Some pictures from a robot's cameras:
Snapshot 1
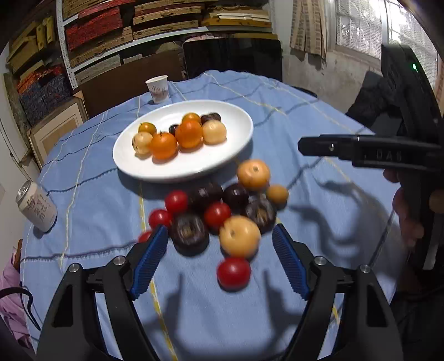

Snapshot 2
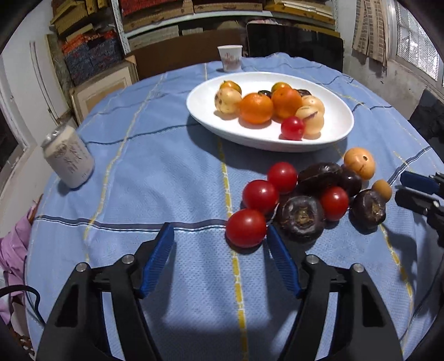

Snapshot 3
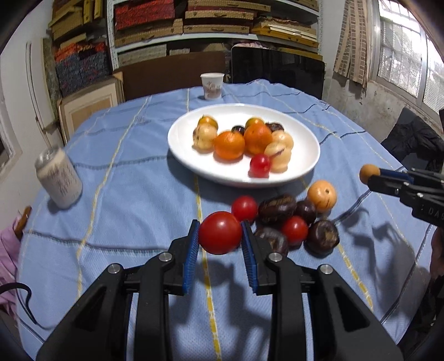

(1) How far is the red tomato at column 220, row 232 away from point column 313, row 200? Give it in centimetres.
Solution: 14.2 centimeters
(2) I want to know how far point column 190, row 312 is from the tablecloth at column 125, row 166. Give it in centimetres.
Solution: 24.6 centimeters
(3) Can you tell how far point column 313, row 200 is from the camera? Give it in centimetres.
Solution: 18.6 centimeters
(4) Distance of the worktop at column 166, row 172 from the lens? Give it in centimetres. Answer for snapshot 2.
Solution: 18.9 centimeters
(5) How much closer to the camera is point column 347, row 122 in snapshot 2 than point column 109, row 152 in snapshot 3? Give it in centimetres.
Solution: 12.5 centimeters
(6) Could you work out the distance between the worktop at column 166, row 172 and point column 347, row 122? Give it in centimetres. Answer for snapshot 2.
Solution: 24.7 centimeters
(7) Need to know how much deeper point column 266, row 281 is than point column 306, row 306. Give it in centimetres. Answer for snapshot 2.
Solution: 6.3 centimeters
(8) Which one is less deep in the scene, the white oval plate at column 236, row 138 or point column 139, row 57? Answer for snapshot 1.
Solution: The white oval plate at column 236, row 138
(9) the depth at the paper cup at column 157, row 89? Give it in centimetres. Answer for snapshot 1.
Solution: 44.9 centimeters
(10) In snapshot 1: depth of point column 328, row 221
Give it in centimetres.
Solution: 17.7 centimeters
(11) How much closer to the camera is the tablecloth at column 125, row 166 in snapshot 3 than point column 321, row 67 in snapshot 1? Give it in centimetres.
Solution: 81.3 centimeters
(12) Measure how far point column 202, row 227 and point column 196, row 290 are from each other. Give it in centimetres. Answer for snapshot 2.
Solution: 5.5 centimeters
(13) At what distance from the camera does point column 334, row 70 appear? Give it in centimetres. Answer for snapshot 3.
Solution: 108.5 centimeters
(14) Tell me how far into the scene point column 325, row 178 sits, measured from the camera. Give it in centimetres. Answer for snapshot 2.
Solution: 11.8 centimeters
